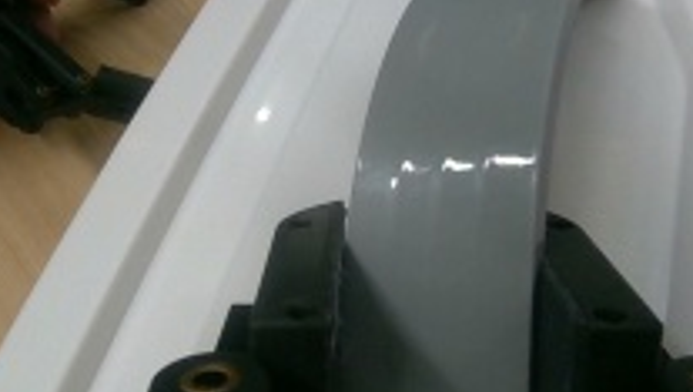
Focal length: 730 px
what depth is pixel [269, 350] at
Roughly is fine.
I'd say 0.07 metres.
what depth is pixel [41, 115] at
Roughly is fine.
I'd say 0.30 metres.
what depth is pixel [31, 31] at
Roughly is fine.
I'd say 0.30 metres.
